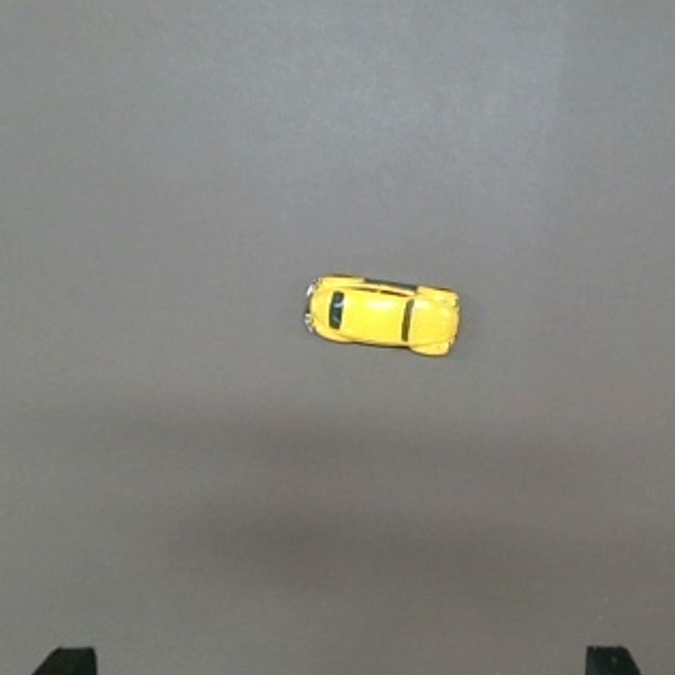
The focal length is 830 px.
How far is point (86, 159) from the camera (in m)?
0.58
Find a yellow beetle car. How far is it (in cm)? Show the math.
Location: (381, 317)
Endpoints: (306, 304), (460, 325)
Apparent size = √((460 - 306)² + (325 - 304)²) = 155 px
Real size ≈ 11.0 cm
Distance = focal length · real size / apparent size = 830 · 11.0 / 155 = 58.9 cm
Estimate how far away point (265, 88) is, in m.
0.58
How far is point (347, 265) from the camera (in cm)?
59.9
